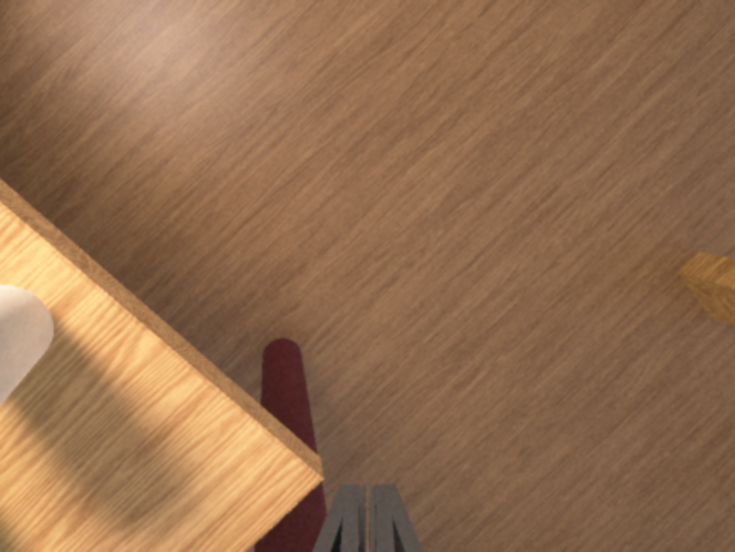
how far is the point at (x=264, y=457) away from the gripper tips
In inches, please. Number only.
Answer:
9.3
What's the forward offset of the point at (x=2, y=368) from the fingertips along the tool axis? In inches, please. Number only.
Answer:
4.3
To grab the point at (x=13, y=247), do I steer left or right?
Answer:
left
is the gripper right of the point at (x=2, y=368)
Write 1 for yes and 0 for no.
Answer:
1
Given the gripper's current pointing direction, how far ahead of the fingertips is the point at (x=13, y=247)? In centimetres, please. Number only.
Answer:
18.0
